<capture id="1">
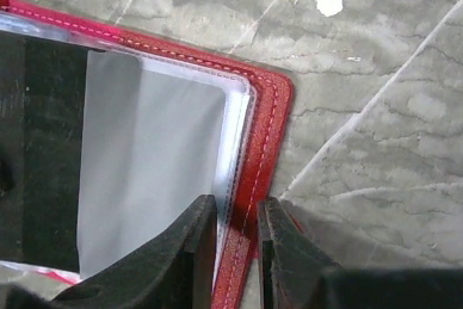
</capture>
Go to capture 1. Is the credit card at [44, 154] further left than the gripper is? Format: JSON {"value": true}
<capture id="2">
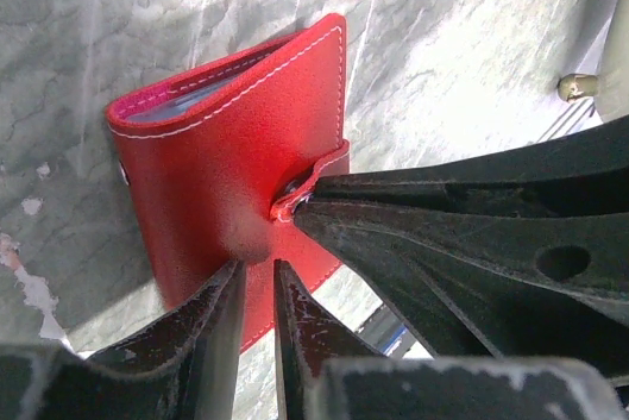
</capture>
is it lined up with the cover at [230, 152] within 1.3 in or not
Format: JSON {"value": false}
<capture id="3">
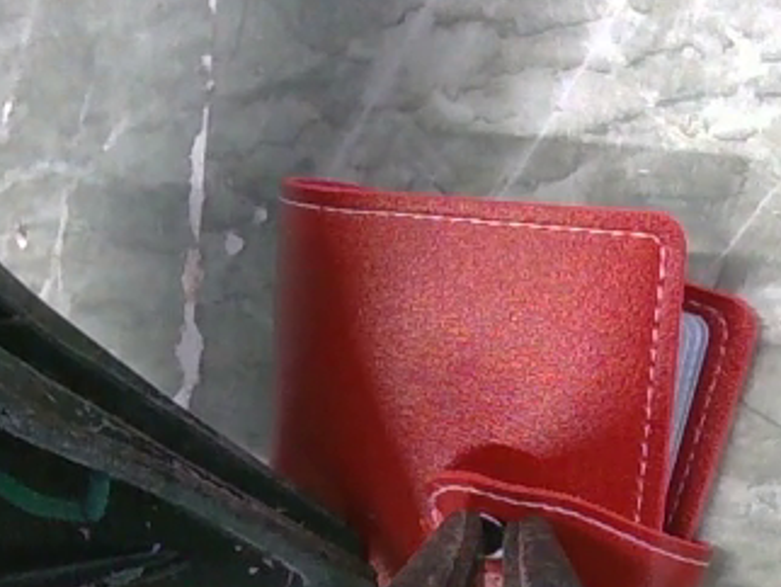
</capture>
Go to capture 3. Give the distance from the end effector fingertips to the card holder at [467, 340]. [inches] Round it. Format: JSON {"value_in": 1}
